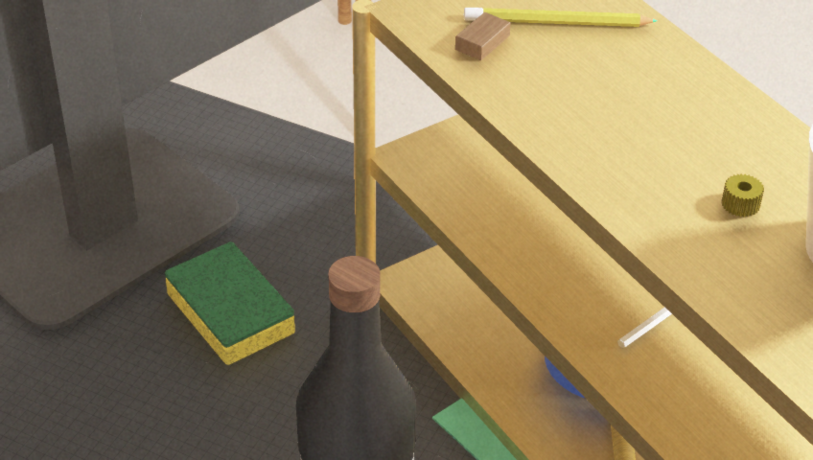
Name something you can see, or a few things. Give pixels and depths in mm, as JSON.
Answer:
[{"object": "sponge", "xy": [230, 302], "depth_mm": 1265}, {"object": "pencil", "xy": [561, 16], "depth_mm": 1096}]

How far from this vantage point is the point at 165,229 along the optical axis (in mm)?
1353

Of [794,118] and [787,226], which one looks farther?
[794,118]

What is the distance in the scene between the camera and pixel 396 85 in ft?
9.863

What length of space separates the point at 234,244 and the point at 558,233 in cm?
31.0

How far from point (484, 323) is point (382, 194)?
198 mm

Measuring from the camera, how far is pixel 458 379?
3.999ft

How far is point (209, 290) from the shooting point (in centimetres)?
127.4

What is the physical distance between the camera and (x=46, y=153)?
4.726 ft

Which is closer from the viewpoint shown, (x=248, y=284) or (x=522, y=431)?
(x=522, y=431)

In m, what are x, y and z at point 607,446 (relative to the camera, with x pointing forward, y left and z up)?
(1.172, -0.152, -0.163)

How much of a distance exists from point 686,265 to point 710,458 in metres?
0.144

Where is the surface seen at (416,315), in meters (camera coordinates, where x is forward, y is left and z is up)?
(1.270, -0.008, -0.070)

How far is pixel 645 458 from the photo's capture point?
1010 mm

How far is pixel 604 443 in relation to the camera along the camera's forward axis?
1.174m

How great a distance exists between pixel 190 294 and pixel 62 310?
4.23 inches

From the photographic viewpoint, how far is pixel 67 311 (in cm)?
127.8
